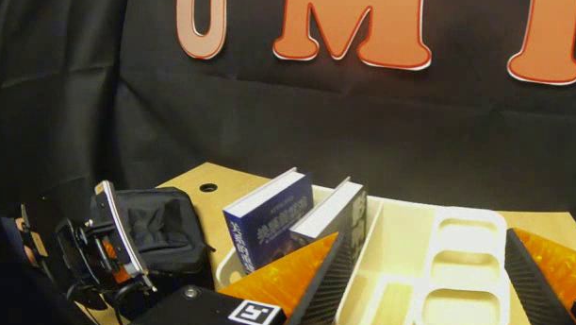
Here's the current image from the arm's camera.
> Tell me the distance between the camera and the surface at column 427, row 318.
240 millimetres
> In terms of distance from the camera, does the surface at column 217, row 301 exceed the surface at column 537, row 183? Reply YES or NO.
NO
> How far does the surface at column 217, row 301 sit from the surface at column 537, row 183?
681 millimetres
> Between the surface at column 488, row 184 and the surface at column 186, row 74, how far is it?
920 millimetres
> camera to the surface at column 488, row 184 distance pls
556 millimetres
> quick check: the surface at column 534, row 165 or the surface at column 186, row 74 closer to cam?
The surface at column 534, row 165
